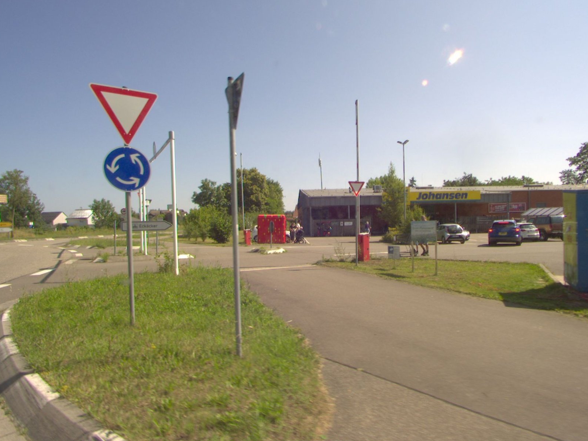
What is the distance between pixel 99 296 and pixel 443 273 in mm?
8935

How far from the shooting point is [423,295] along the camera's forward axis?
783 cm

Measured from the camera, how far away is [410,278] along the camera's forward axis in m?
10.1

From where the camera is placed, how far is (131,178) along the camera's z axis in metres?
5.02

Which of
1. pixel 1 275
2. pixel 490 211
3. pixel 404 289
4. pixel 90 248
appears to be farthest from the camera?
pixel 490 211

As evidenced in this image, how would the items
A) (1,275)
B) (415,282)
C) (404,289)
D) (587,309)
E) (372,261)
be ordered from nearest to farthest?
(587,309) < (404,289) < (415,282) < (1,275) < (372,261)

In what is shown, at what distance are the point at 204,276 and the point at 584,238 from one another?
8733mm

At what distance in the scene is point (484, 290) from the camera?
8.31m

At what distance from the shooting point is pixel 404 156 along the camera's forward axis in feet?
98.7

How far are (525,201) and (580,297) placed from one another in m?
49.1

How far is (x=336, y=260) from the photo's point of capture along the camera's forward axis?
45.7 ft

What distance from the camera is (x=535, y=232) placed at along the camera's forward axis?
86.1ft

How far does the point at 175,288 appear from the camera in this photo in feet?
27.2

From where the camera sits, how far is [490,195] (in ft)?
139

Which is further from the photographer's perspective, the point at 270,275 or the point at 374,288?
the point at 270,275

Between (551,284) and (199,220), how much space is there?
114 feet

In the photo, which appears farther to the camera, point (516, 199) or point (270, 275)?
point (516, 199)

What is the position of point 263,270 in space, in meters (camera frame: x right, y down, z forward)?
(-0.98, 1.60, 11.98)

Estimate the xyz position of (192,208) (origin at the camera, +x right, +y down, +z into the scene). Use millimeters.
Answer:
(-11867, -1339, 42862)

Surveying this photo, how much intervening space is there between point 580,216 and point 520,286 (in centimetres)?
227

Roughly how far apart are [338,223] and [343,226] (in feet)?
2.23

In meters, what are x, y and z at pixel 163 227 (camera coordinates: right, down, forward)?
(-5.59, 0.31, 15.79)

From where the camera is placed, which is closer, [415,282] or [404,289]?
[404,289]
